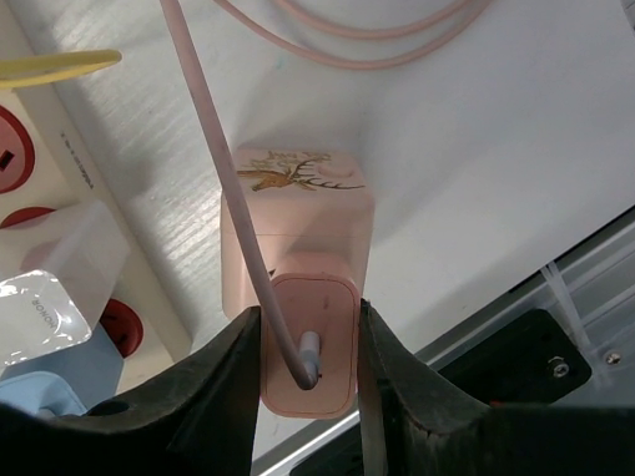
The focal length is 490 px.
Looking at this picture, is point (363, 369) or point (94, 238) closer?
point (363, 369)

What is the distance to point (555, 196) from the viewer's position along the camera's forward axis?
0.822 ft

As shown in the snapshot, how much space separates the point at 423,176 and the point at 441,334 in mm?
101

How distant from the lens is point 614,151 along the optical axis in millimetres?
242

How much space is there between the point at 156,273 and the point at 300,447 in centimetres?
15.5

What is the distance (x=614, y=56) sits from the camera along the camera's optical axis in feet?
0.724

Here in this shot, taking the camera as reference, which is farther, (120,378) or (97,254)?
(120,378)

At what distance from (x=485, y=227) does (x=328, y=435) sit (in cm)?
16.6

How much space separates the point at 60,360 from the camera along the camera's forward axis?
7.07 inches

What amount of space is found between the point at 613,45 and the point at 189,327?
0.808ft

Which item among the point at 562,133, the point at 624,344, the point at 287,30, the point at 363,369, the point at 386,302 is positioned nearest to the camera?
the point at 363,369

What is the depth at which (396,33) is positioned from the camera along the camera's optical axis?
206mm

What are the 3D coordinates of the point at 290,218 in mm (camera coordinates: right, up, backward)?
(-9, 6, -170)

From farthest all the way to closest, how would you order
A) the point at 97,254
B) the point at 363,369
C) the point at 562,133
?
1. the point at 562,133
2. the point at 97,254
3. the point at 363,369

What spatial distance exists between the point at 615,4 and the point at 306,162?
150 mm

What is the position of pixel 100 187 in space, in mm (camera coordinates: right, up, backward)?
(-94, 22, -215)

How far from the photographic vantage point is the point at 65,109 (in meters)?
0.206

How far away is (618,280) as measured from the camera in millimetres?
275

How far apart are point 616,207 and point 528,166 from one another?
6.1 cm

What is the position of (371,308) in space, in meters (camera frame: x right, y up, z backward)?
(0.015, -0.020, -0.137)

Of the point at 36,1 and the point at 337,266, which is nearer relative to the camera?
the point at 337,266

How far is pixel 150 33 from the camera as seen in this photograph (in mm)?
197

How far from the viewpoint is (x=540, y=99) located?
22.6 centimetres
